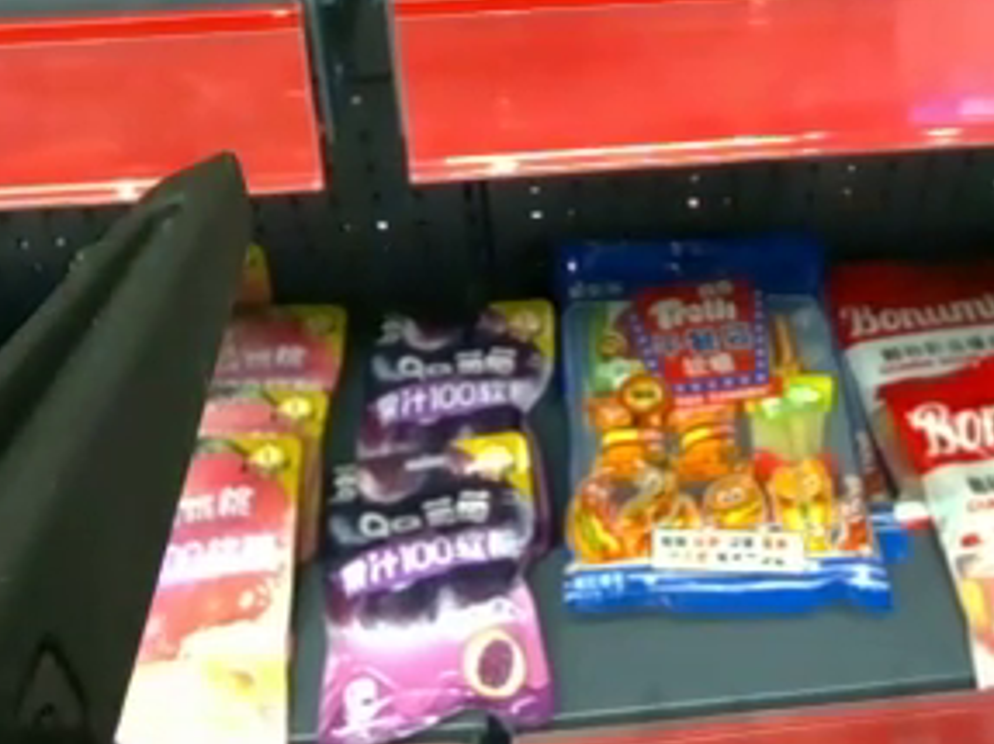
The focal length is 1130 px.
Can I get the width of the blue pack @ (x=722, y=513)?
Around 15.3 cm.
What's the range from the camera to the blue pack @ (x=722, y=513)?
Around 57.6 cm.
